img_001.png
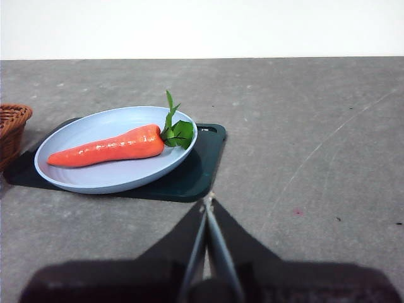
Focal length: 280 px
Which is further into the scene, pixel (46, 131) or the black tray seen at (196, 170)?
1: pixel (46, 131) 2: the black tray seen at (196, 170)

1

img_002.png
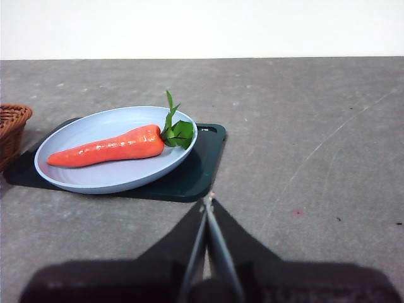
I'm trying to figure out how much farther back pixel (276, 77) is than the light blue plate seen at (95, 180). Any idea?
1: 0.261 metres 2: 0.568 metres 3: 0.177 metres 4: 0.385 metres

1

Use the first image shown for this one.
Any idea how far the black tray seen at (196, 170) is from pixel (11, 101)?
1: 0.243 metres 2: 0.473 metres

2

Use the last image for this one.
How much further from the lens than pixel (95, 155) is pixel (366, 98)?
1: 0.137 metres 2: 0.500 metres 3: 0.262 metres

1

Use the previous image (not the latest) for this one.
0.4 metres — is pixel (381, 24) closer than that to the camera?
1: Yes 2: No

2

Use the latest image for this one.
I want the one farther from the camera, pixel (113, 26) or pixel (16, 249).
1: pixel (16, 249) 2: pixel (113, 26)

2

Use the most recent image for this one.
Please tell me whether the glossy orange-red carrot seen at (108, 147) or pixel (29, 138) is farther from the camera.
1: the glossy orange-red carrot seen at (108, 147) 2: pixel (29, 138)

2

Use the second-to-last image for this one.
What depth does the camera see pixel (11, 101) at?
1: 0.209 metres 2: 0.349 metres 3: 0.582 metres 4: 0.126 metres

3

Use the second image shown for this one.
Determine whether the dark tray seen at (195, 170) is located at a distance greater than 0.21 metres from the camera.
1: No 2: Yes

2

